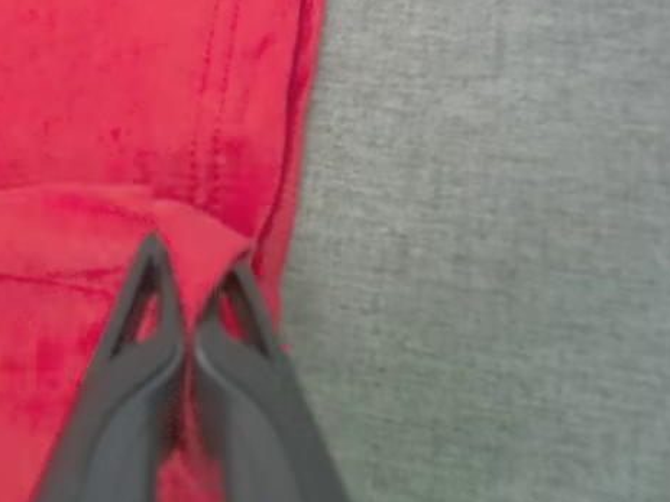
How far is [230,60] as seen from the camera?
0.140 metres

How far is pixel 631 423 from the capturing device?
13.6 cm

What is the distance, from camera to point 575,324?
0.454ft

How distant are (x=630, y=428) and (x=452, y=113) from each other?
64mm

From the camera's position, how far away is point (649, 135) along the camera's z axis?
0.145 metres

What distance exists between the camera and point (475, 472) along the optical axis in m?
0.134

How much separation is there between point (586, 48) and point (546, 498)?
8.4 centimetres

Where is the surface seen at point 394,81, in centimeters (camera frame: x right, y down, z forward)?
(1.1, -3.4, 14.5)

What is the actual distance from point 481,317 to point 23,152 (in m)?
0.095

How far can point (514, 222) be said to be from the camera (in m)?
0.141

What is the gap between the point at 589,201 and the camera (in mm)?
142

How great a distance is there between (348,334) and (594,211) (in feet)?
0.165

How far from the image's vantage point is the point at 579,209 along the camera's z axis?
14.2 cm

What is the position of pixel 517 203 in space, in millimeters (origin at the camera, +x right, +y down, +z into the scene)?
(33, -9, 141)

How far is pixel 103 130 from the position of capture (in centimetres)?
13.8

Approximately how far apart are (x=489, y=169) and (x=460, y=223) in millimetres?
12

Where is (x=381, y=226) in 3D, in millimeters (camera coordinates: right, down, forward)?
(8, -5, 139)
